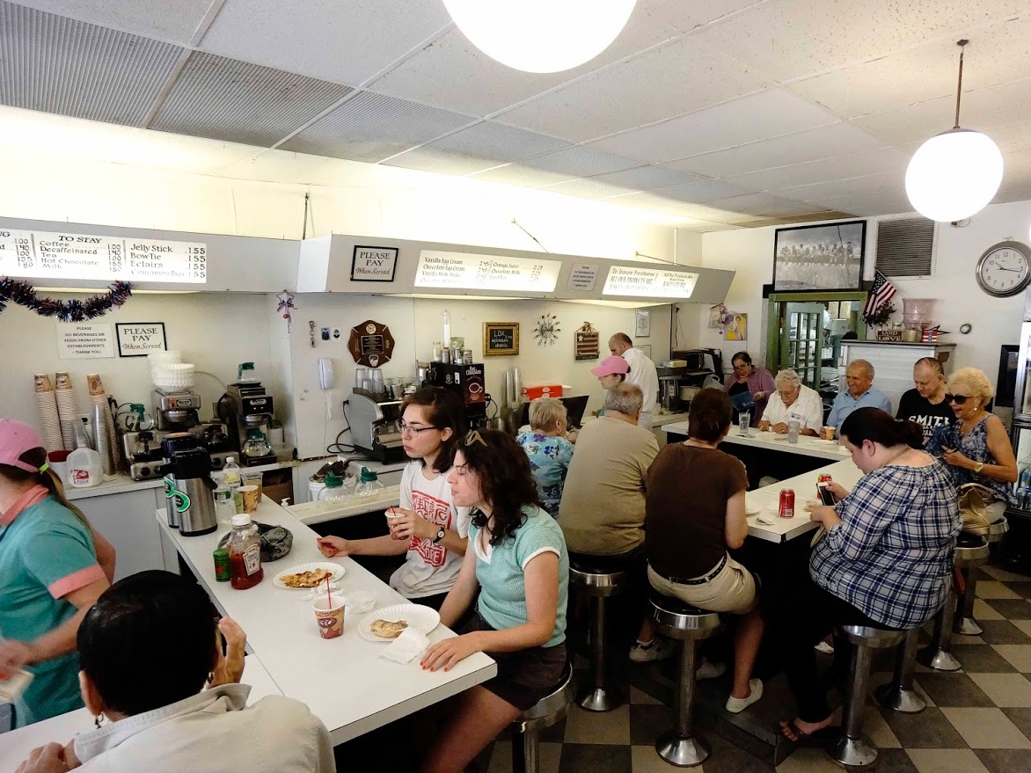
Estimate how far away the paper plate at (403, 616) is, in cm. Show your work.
Opposite edges: (357, 630), (439, 615)
Real size ≈ 26.2 cm
Size in pixels = √((439 - 357)² + (630 - 615)²) = 83 px
Focal length ≈ 610 px
Depth = focal length × real size / size in pixels = 610 × 26.2 / 83 = 192.6 cm
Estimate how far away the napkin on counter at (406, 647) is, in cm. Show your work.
Opposite edges: (420, 629), (390, 660)
Real size ≈ 12.3 cm
Size in pixels = √((420 - 390)² + (660 - 629)²) = 43 px
Depth = focal length × real size / size in pixels = 610 × 12.3 / 43 = 174.5 cm
